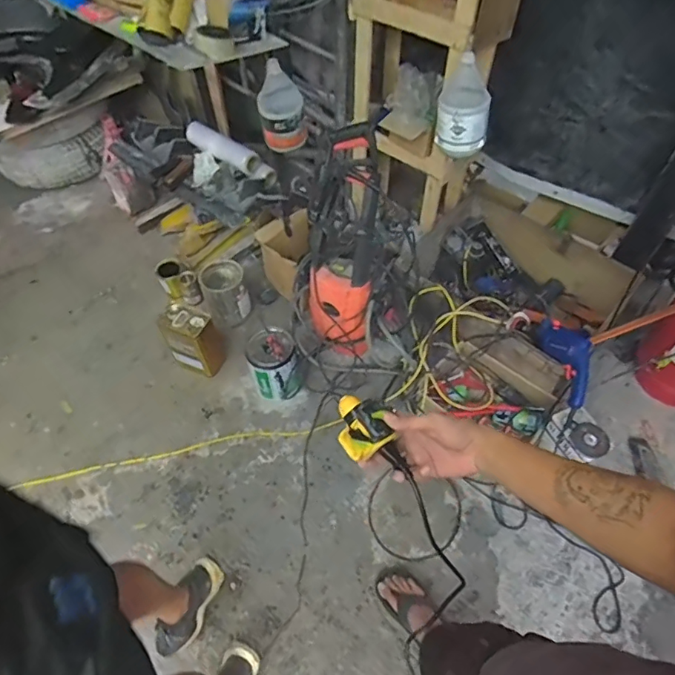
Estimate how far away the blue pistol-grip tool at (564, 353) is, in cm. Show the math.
Edges: (540, 324), (582, 406)
Physical size across the line of sight ≈ 26.2 cm
Size in the image = √((582 − 540)² + (406 − 324)²) = 92 px
Focal length ≈ 500 px
Distance = focal length × physical size ÷ size in the image = 500 × 26.2 ÷ 92 = 142.4 cm
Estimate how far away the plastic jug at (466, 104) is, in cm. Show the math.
Edges: (471, 50), (457, 159)
Physical size across the line of sight ≈ 31.7 cm
Size in the image = √((471 − 457)² + (159 − 50)²) = 110 px
Distance = focal length × physical size ÷ size in the image = 500 × 31.7 ÷ 110 = 144.1 cm
